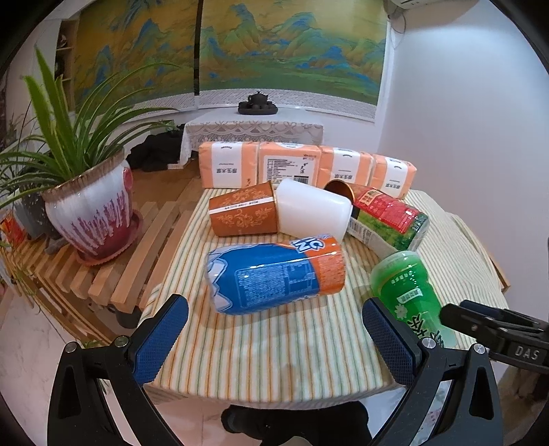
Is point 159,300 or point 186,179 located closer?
point 159,300

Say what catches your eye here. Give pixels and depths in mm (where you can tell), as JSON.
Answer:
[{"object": "white cup", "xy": [313, 208], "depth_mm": 253}, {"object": "striped cloth", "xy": [274, 343], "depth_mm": 183}, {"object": "orange patterned cup", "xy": [240, 214], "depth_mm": 261}, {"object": "slatted wooden rack", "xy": [144, 261], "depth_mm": 280}, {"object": "potted plant", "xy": [93, 213]}]

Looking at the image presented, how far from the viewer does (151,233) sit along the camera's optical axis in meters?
0.33

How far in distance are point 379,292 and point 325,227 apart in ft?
0.33

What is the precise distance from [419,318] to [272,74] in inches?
69.81

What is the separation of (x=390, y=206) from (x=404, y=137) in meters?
1.50

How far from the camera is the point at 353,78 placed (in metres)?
1.31

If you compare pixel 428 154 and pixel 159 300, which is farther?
pixel 428 154

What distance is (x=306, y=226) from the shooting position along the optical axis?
260 millimetres

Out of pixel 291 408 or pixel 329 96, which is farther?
pixel 329 96

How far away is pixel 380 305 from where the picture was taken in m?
0.10

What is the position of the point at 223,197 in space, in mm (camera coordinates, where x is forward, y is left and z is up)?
(268, 68, 46)

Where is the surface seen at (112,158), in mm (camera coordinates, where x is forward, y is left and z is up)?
(206, 219, 99)

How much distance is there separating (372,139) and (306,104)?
0.68 metres

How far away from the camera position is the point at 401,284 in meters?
0.17

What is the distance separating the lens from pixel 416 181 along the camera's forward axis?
47.29 inches

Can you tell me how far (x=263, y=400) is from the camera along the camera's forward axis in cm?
13.9

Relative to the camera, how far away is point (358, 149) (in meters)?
1.73
